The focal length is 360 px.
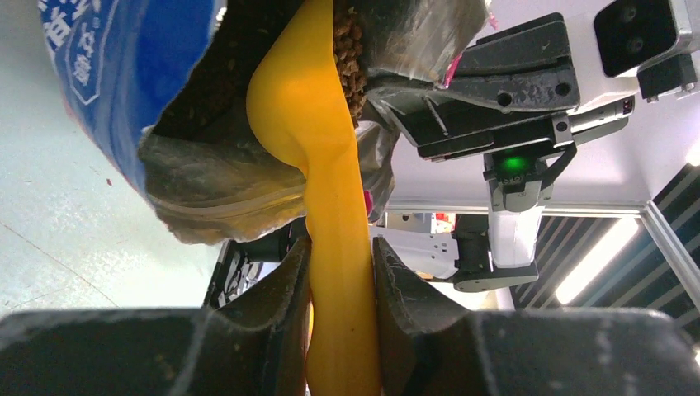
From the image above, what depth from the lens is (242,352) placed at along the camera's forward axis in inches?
1.85

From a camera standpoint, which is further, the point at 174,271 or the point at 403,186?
the point at 403,186

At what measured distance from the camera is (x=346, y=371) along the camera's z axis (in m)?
0.099

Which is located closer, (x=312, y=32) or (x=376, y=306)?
(x=376, y=306)

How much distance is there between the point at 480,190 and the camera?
88.7cm

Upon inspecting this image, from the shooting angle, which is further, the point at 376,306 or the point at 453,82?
the point at 453,82

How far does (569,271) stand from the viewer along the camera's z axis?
9.689 feet

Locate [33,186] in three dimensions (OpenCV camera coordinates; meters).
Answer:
(-0.193, -0.007, 0.212)

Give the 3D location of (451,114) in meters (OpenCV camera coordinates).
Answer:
(0.064, -0.055, 0.228)

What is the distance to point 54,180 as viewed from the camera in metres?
0.227

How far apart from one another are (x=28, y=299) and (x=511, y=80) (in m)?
0.313

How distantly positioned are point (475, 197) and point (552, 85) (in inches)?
28.76

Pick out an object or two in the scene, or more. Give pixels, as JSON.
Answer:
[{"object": "bag", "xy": [107, 74]}]

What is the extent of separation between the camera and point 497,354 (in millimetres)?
33

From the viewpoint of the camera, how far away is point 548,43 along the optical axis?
0.660ft

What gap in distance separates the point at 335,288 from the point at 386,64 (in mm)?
105

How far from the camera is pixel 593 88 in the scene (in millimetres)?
214

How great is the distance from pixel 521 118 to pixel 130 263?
32.4 cm
